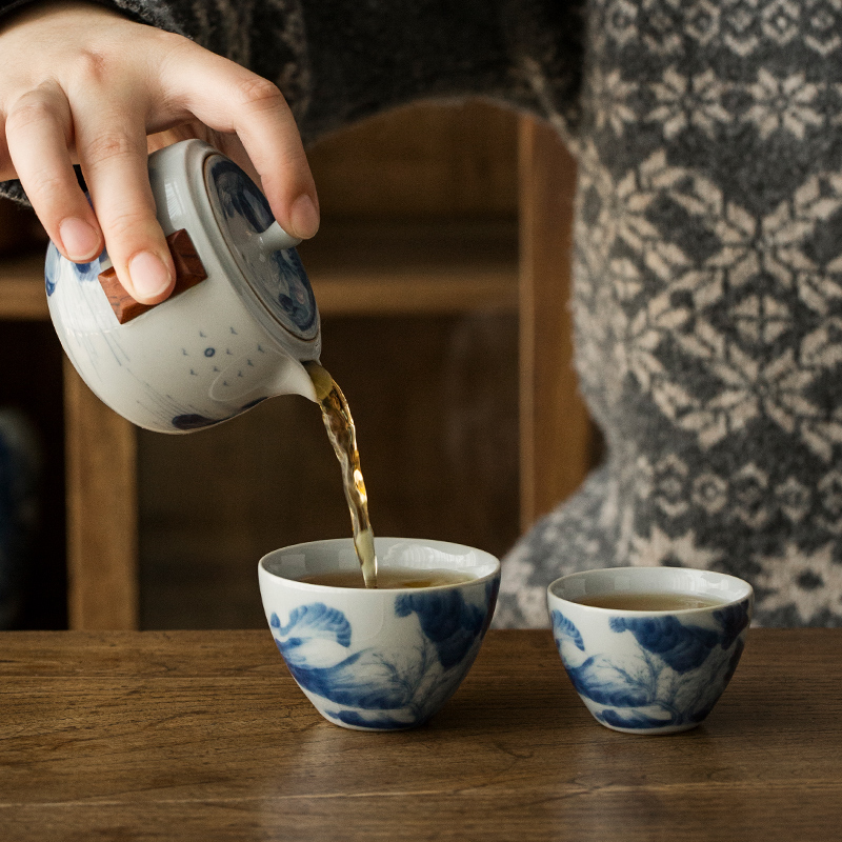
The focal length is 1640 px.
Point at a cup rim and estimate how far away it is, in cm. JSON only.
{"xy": [378, 590], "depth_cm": 46.8}
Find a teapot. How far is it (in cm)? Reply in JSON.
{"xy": [205, 311], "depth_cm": 47.4}
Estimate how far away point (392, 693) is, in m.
0.47
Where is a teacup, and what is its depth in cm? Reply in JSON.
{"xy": [378, 628], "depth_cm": 47.0}
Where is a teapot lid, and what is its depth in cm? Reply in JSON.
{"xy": [261, 247], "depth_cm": 49.7}
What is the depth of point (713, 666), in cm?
47.3
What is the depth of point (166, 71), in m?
0.51
